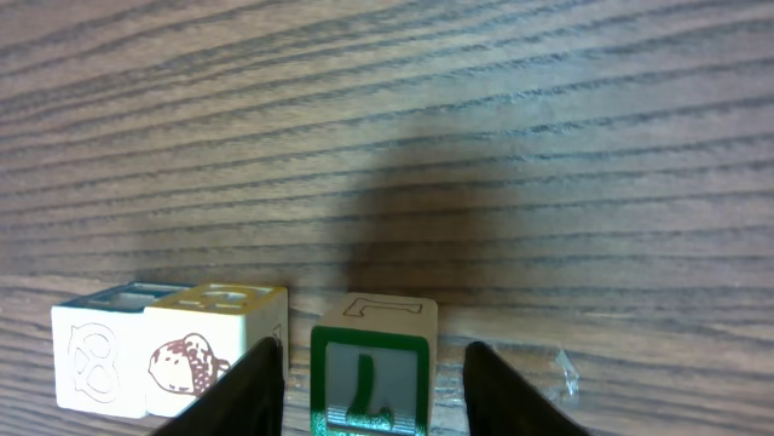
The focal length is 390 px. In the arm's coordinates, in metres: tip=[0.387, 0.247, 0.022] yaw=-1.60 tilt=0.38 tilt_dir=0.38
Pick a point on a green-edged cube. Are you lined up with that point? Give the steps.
Green-edged cube: pixel (371, 368)
Spot straight below the gripper: (382, 360)
Gap right in the image ≈ -0.002 m
Gap up in the image ≈ -0.001 m
Image right, in the arm's axes = (cos(yaw), sin(yaw)) = (cos(-1.60), sin(-1.60)) = (-0.029, -1.000)
Image up, in the arm's axes = (-sin(yaw), cos(yaw)) = (1.000, -0.029)
Move = gap right × image right + gap up × image up = -0.002 × (-0.029, -1.000) + (-0.001) × (1.000, -0.029) = (-0.001, 0.002) m
New position = tip + move = (0.387, 0.247) + (-0.001, 0.002) = (0.386, 0.249) m
Distance to move = √((-0.001)² + 0.002²) = 0.002 m
Lined up (within 0.02 m)? 0.002 < 0.02, so yes
